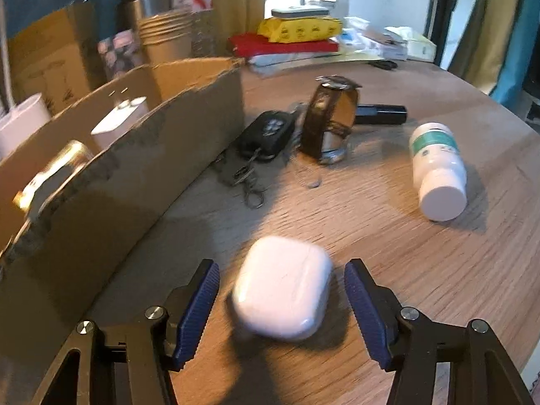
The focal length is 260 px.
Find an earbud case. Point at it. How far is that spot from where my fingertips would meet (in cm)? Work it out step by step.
Where the fingertips would meet: at (283, 266), depth ≈ 12.9 cm
Earbud case: at (283, 294), depth ≈ 10.6 cm
Forward = object depth − fingertip depth = 10.6 − 12.9 = -2.3 cm
Right of the fingertips ≈ 0.0 cm
Down from the fingertips ≈ 0.6 cm
Total distance = √(forward² + right² + down²) = √((-2.3)² + 0.0² + 0.6²) = 2.4 cm
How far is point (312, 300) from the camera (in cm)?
10.4
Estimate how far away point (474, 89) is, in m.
0.37
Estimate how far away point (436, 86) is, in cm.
35.0
